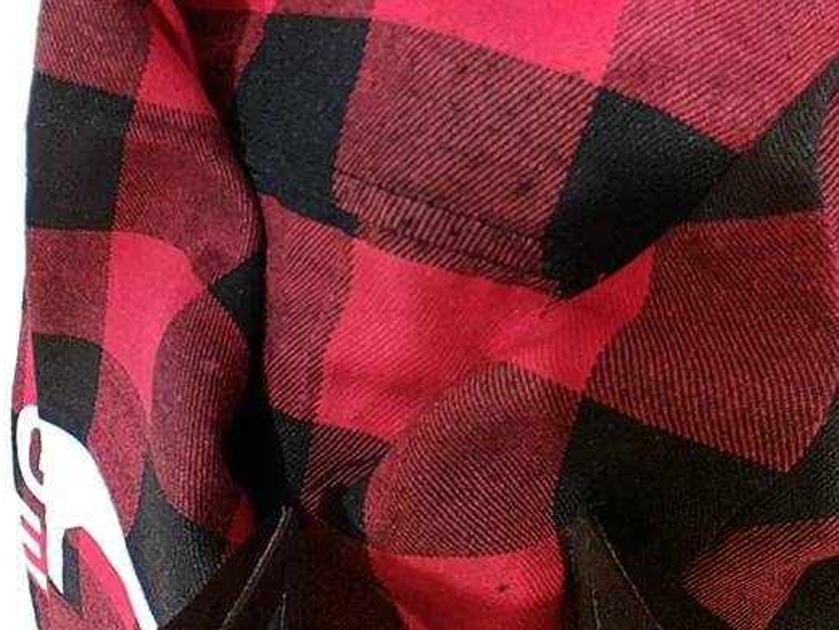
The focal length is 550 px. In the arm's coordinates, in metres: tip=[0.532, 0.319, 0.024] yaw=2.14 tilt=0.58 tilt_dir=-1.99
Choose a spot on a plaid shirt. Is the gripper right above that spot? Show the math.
Plaid shirt: pixel (477, 207)
Spot straight below the gripper: (437, 537)
Offset right in the image ≈ 0.010 m
Offset up in the image ≈ 0.060 m
Image right, in the arm's axes = (cos(yaw), sin(yaw)) = (cos(2.14), sin(2.14)) = (-0.539, 0.842)
Image up, in the arm's axes = (-sin(yaw), cos(yaw)) = (-0.842, -0.539)
Move = offset right · image right + offset up · image up = 0.010 · (-0.539, 0.842) + 0.060 · (-0.842, -0.539) = (-0.056, -0.024) m
Goal = tip + move = (0.532, 0.319) + (-0.056, -0.024) = (0.476, 0.295) m
Distance to move = √((-0.056)² + (-0.024)²) = 0.061 m
Lined up (within 0.02 m)? 0.061 ≥ 0.02, so no
